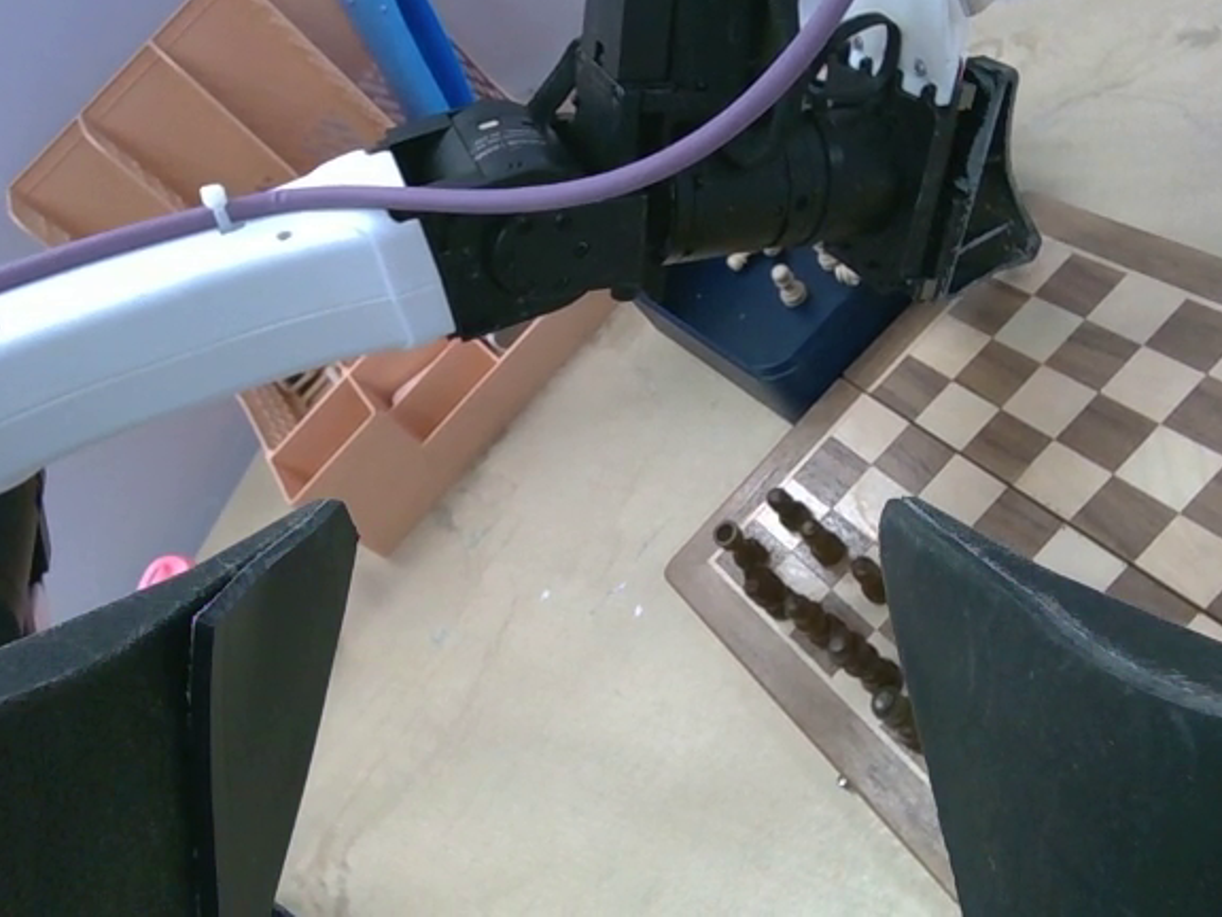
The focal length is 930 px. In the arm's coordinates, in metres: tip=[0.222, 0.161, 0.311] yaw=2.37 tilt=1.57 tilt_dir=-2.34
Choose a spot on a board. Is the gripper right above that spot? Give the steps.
Board: pixel (1210, 438)
Spot straight below the gripper: (1049, 879)
Offset right in the image ≈ 0.112 m
Offset up in the image ≈ 0.149 m
Image right, in the arm's axes = (cos(yaw), sin(yaw)) = (cos(2.37), sin(2.37)) = (-0.717, 0.697)
Image up, in the arm's axes = (-sin(yaw), cos(yaw)) = (-0.697, -0.717)
Move = offset right · image right + offset up · image up = 0.112 · (-0.717, 0.697) + 0.149 · (-0.697, -0.717) = (-0.184, -0.029) m
Goal = tip + move = (0.222, 0.161) + (-0.184, -0.029) = (0.038, 0.132) m
Distance to move = √((-0.184)² + (-0.029)²) = 0.186 m
Lined up (within 0.02 m)? 0.186 ≥ 0.02, so no
